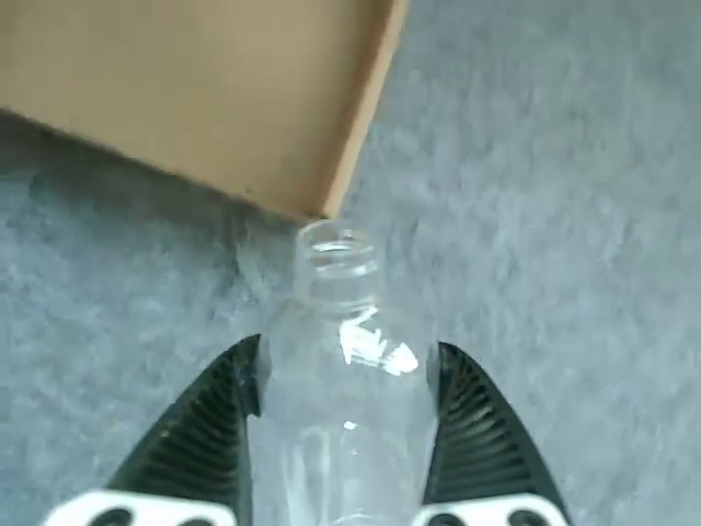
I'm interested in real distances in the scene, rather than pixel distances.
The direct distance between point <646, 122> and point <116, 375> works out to 0.289 m.
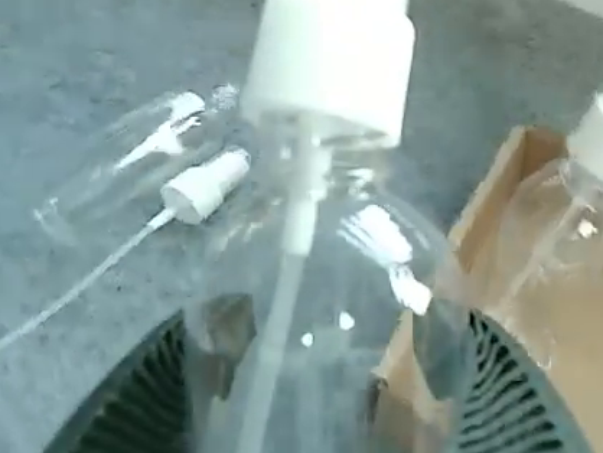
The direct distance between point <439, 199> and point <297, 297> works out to 0.242 m.
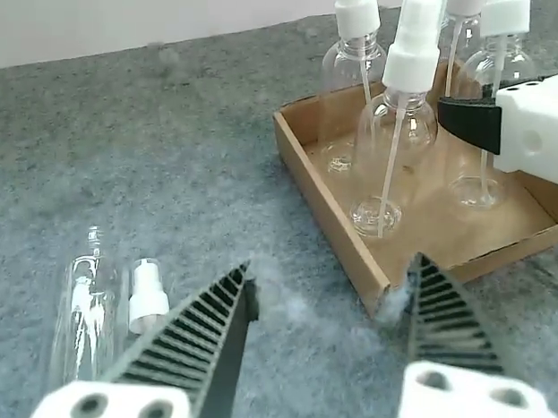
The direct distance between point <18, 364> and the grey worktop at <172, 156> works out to 0.173 m.
